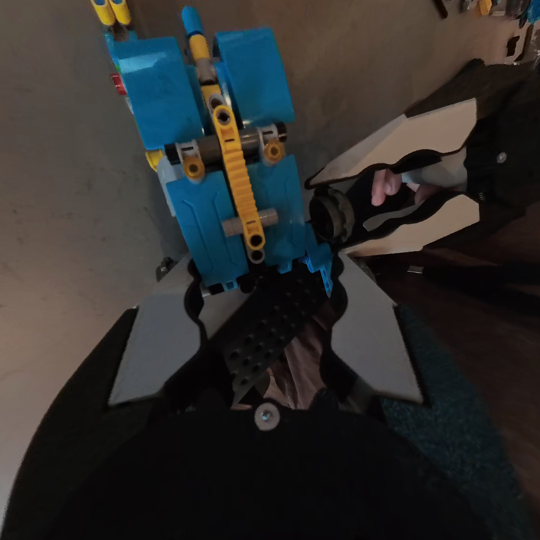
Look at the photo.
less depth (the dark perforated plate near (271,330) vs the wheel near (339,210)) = The wheel
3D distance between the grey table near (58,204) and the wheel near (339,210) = 17.1 cm
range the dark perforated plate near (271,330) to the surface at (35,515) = 23.6 cm
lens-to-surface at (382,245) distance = 14.8 cm
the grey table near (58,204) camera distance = 13.9 cm
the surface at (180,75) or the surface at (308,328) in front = The surface at (180,75)
